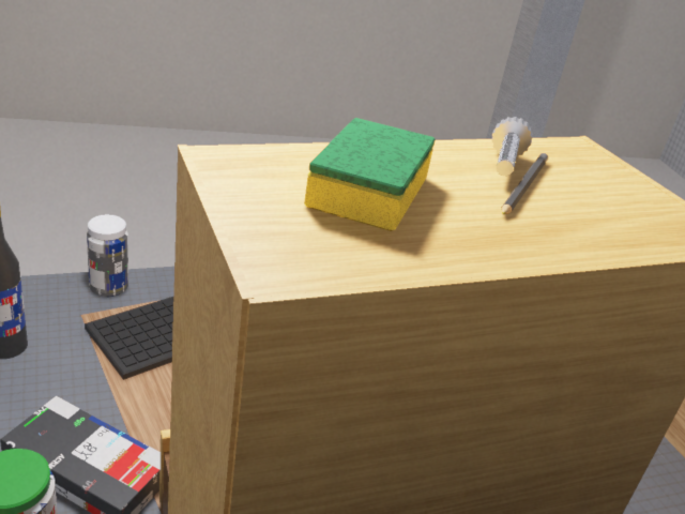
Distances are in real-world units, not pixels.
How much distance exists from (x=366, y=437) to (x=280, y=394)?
7.3 cm

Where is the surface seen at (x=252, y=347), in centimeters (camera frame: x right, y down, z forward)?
(-4.5, 4.5, 35.8)

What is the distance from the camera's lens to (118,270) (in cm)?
111.4

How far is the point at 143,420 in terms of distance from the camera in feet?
3.043

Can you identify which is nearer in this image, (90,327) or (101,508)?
(101,508)

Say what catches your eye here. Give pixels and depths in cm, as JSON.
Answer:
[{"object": "box", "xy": [89, 458], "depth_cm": 81.7}, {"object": "sponge", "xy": [369, 174], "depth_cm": 41.6}, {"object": "jar", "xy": [107, 255], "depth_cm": 109.0}]

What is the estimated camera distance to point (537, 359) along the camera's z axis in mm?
446

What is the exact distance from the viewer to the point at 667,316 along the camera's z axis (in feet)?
1.537

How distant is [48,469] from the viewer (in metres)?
0.717

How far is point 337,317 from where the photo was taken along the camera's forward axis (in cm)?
36.8

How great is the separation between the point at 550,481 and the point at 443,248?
222 millimetres

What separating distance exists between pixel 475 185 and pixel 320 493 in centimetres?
22.6

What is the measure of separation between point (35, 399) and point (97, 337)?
0.132 metres

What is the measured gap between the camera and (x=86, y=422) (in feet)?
2.829

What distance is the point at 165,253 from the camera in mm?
2424

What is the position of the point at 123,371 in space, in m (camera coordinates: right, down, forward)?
(-0.302, 0.158, 0.979)

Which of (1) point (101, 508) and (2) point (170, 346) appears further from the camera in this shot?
(2) point (170, 346)

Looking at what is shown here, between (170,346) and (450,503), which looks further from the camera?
(170,346)
